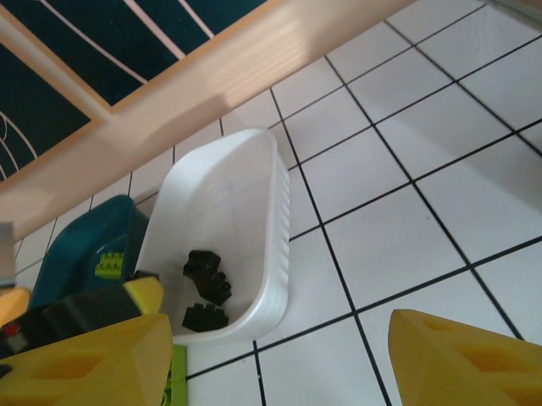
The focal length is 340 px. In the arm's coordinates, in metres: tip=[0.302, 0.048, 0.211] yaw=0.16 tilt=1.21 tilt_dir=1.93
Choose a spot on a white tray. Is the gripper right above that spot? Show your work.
White tray: at (222, 190)
Spot straight below the gripper: below the image
Error right in the image ≈ -0.176 m
Error up in the image ≈ 0.281 m
Image right, in the arm's axes = (cos(yaw), sin(yaw)) = (cos(0.16), sin(0.16)) = (0.987, 0.159)
Image up, in the arm's axes = (-sin(yaw), cos(yaw)) = (-0.159, 0.987)
Move = error right · image right + error up · image up = -0.176 · (0.987, 0.159) + 0.281 · (-0.159, 0.987) = (-0.218, 0.249) m
New position = tip + move = (0.302, 0.048) + (-0.218, 0.249) = (0.084, 0.297) m
Distance to move = √((-0.218)² + 0.249²) = 0.331 m
Lined up (within 0.02 m)? 0.331 ≥ 0.02, so no
